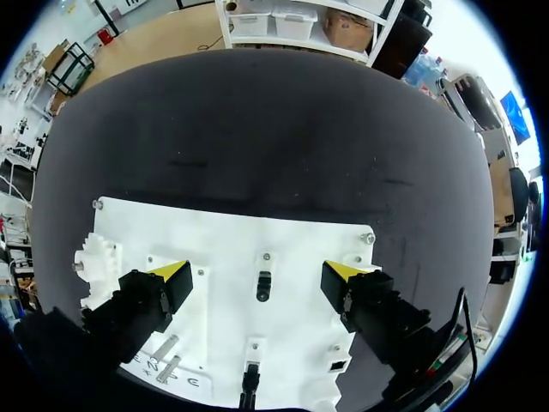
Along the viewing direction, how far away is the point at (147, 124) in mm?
166
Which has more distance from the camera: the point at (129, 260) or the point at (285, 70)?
point at (285, 70)
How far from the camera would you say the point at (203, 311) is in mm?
124
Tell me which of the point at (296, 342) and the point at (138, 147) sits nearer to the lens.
point at (296, 342)
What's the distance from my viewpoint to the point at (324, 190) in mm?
153
